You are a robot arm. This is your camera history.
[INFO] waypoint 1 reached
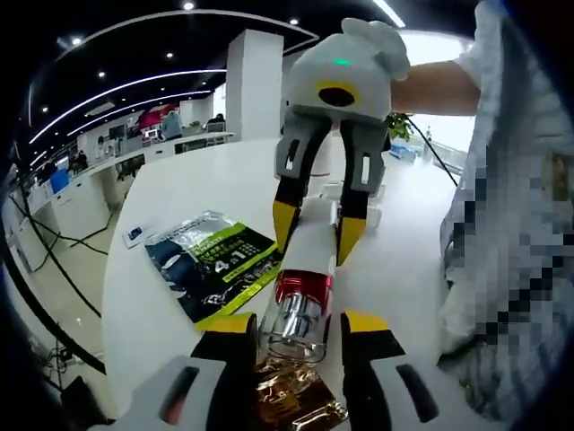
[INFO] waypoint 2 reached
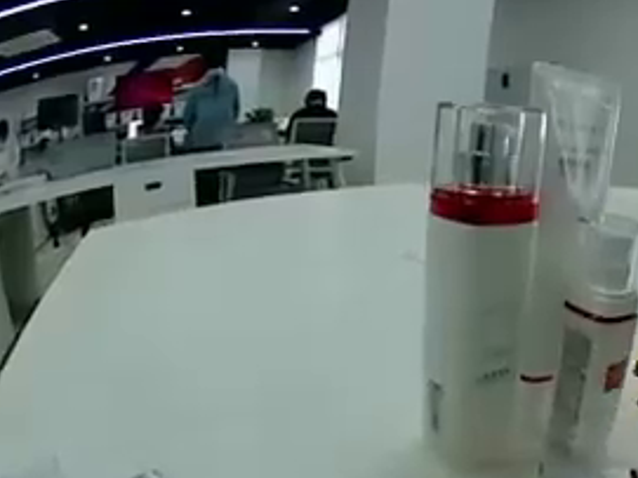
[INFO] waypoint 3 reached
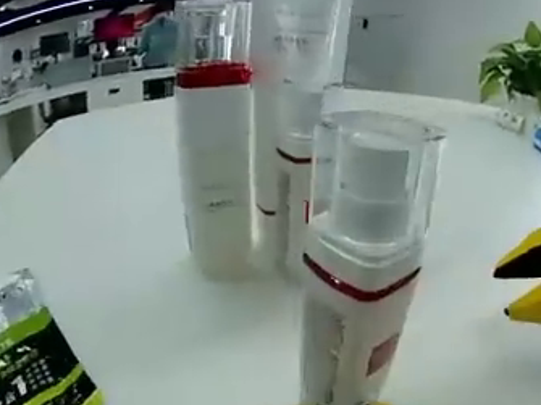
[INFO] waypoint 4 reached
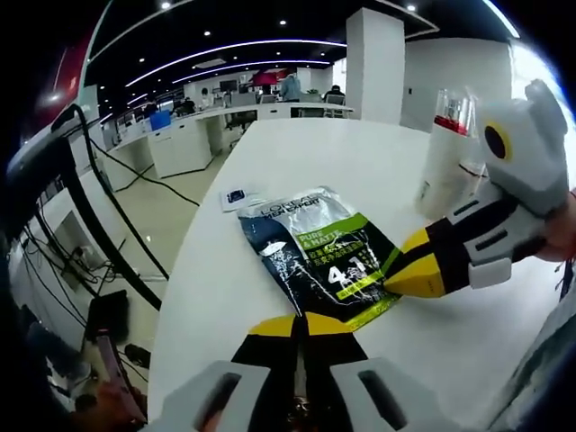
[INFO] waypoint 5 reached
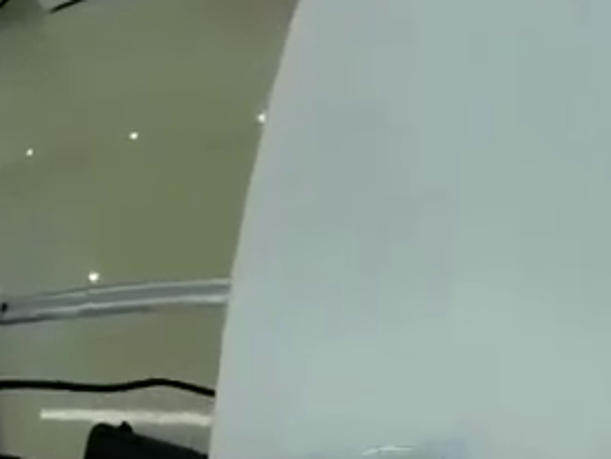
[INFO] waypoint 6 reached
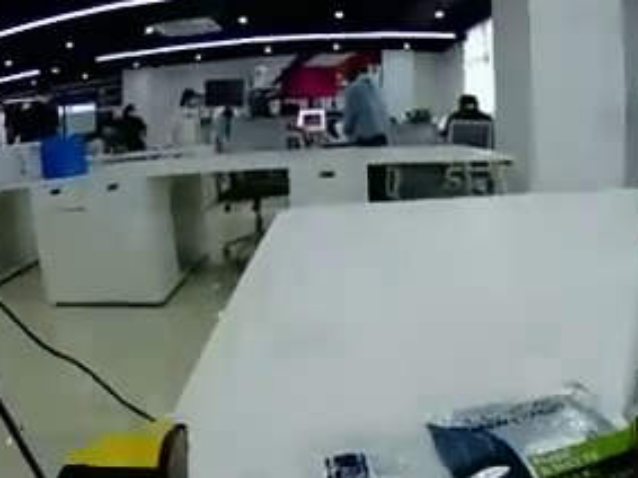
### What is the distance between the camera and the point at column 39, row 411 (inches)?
58.8 inches

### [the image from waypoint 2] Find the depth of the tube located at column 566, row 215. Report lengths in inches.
8.1 inches

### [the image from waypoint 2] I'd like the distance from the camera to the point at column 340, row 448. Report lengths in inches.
9.2 inches

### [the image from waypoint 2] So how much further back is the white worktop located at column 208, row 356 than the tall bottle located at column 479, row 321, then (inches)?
6.2 inches

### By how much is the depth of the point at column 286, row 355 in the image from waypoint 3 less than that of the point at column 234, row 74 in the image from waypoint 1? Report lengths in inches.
79.3 inches

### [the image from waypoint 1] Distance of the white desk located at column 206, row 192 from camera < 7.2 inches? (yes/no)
no

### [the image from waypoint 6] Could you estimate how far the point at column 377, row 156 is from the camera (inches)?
94.0 inches

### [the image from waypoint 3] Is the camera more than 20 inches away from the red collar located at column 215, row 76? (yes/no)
no

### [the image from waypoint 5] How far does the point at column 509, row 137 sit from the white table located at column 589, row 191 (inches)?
1.7 inches

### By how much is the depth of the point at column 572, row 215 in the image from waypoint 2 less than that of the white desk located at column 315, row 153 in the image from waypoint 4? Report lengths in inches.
6.2 inches

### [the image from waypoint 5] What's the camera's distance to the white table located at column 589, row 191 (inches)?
7.3 inches

